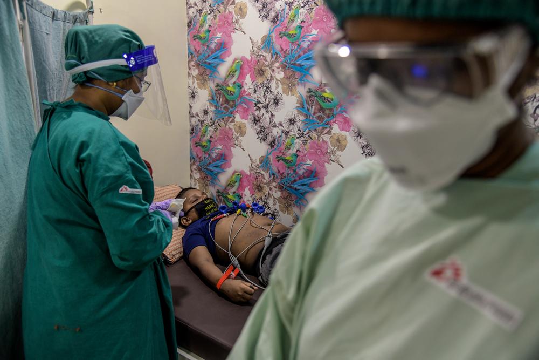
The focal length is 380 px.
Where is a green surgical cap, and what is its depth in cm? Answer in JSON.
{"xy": [100, 50], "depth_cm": 96.6}
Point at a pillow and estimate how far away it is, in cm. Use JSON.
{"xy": [176, 233], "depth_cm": 162.1}
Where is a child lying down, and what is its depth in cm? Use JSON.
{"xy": [229, 243], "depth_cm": 153.0}
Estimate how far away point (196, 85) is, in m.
1.89
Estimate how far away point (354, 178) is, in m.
0.57
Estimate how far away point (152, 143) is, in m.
1.76
